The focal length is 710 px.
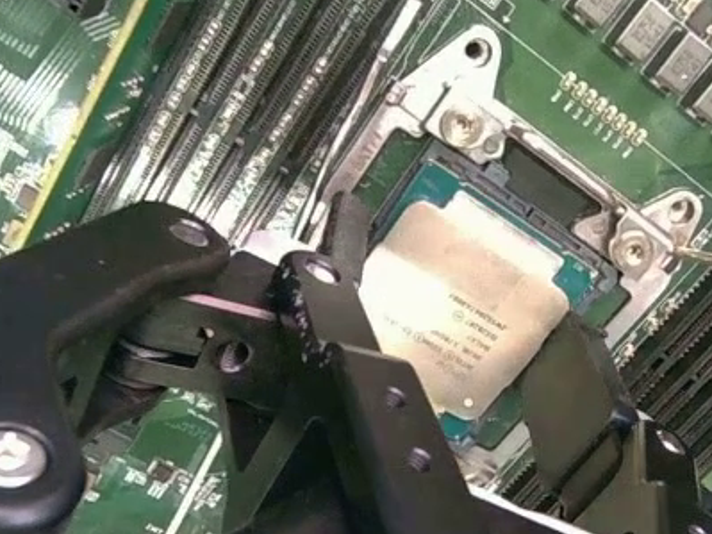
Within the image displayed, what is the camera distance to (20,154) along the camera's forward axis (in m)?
0.156

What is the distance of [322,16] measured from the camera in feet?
0.465

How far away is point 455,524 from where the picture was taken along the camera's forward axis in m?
0.069

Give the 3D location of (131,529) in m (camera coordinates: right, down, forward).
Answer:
(-0.061, 0.072, 0.192)

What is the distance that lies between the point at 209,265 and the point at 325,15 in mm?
64

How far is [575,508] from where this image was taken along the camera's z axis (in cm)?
11.7

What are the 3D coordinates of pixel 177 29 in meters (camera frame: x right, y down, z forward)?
(-0.033, -0.044, 0.139)

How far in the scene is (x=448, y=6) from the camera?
0.141 m

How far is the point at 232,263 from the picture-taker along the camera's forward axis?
11.4cm

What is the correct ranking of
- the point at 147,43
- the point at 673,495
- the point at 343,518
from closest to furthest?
the point at 343,518
the point at 673,495
the point at 147,43

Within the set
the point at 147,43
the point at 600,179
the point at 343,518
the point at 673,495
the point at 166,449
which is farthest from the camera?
the point at 166,449

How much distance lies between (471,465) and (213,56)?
4.42 inches

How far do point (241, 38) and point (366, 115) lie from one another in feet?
0.092

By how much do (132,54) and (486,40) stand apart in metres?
0.066

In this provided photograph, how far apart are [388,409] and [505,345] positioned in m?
0.082

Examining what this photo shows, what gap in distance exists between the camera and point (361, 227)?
14.2cm

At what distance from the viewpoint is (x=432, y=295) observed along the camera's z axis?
0.153m

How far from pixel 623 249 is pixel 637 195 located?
13 mm

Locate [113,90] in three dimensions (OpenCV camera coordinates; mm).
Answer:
(-40, -29, 123)

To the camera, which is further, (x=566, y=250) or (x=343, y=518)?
(x=566, y=250)

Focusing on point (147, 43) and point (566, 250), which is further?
point (566, 250)

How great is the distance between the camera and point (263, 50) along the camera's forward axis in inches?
5.68

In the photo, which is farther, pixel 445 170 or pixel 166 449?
pixel 166 449
